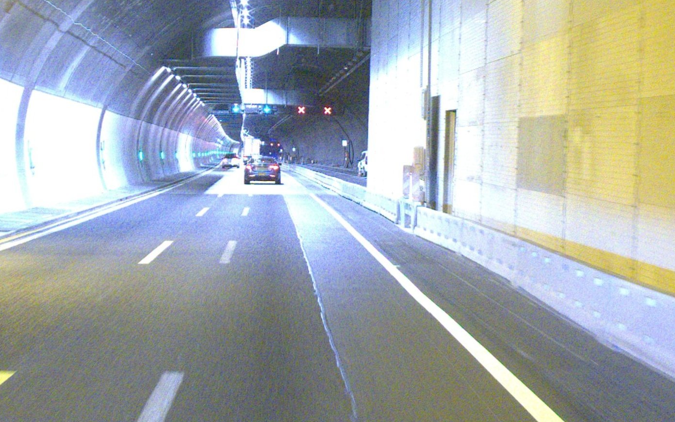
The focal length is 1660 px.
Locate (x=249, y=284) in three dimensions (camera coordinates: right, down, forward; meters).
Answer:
(-1.04, 0.86, 19.61)

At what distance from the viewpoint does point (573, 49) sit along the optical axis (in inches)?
836

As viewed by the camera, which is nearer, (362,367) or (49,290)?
(362,367)

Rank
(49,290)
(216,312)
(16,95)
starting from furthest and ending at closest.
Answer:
(16,95), (49,290), (216,312)

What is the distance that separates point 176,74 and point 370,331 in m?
62.9

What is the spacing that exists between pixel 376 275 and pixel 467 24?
44.1 ft

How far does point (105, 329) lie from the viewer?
14.5 metres

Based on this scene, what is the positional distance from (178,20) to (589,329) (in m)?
44.2

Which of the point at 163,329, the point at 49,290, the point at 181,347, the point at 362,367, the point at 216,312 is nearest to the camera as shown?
the point at 362,367

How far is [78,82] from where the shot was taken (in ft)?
154

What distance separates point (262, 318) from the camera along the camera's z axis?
51.3 feet

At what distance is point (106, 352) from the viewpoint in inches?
502

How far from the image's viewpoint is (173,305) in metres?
16.8

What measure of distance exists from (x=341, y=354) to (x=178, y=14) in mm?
44350

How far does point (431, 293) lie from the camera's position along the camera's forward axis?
18.6m

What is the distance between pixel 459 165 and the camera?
34.8 m

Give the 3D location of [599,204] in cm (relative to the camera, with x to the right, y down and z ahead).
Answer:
(301, -7, 1909)

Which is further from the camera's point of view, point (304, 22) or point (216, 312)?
point (304, 22)

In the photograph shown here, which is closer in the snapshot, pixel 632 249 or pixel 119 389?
pixel 119 389

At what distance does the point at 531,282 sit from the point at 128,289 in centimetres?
460

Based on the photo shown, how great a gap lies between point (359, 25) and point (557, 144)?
147 ft

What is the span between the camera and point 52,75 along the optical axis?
41.9 m

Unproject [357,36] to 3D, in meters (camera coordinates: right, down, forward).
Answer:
(0.82, -6.96, 66.35)
